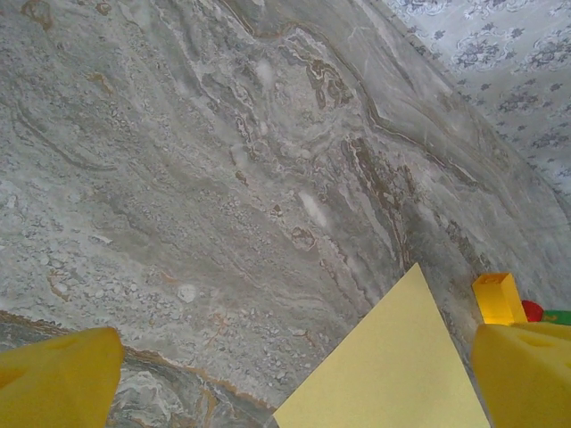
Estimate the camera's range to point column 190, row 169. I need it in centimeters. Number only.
21.5
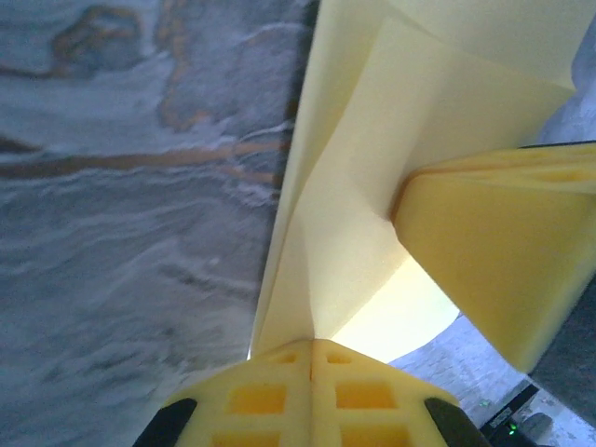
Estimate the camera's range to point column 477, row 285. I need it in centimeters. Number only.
6.9
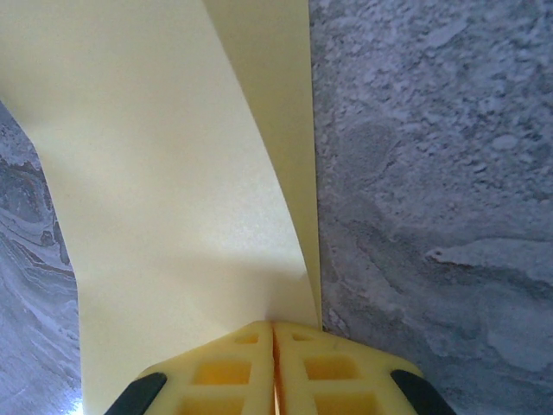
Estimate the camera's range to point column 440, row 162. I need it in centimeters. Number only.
6.0
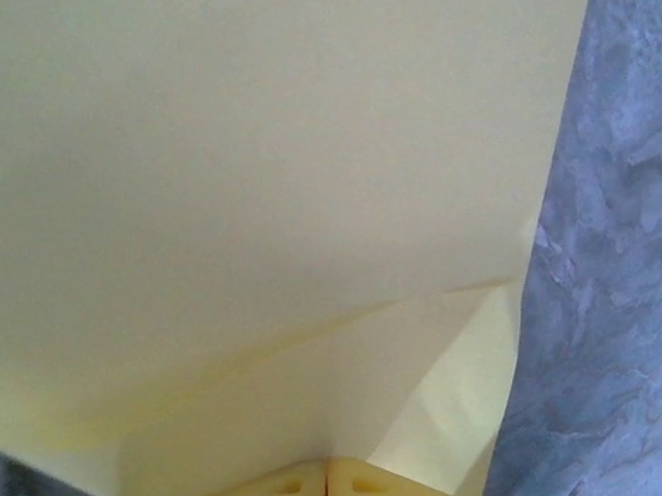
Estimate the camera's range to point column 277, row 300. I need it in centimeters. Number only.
7.6
